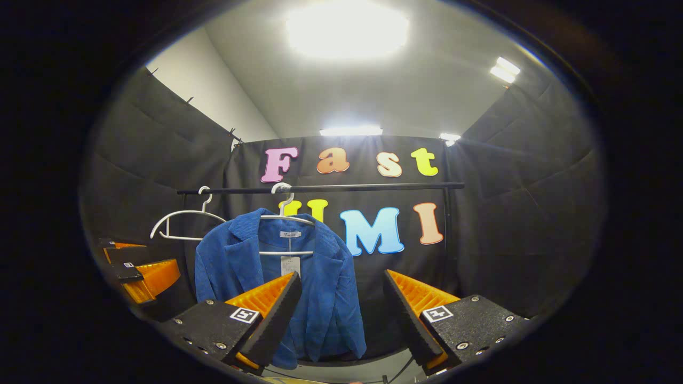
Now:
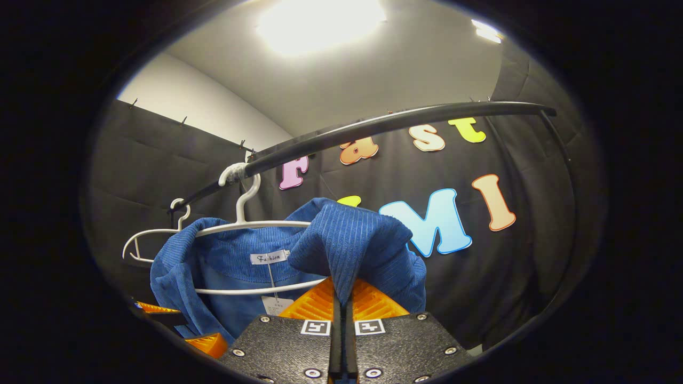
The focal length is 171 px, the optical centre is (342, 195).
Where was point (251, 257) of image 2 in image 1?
[280, 232]
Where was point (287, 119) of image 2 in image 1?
[273, 113]
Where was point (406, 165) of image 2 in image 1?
[367, 183]
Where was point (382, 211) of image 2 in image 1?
[341, 216]
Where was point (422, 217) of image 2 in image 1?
[371, 225]
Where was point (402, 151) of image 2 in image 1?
[366, 172]
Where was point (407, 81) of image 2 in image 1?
[395, 104]
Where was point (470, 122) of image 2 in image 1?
[429, 158]
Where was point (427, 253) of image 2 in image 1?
[370, 250]
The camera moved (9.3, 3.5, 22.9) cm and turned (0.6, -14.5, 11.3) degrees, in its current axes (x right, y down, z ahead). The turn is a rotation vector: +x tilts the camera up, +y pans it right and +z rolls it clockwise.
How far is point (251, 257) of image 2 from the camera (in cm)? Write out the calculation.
Same point in image 1: (280, 232)
Lens distortion: too large to triangulate
Depth by eye ≈ 18.7 cm
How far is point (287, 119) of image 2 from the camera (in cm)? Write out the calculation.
Same point in image 1: (273, 113)
Lens distortion: too large to triangulate
Depth by eye ≈ 238.5 cm
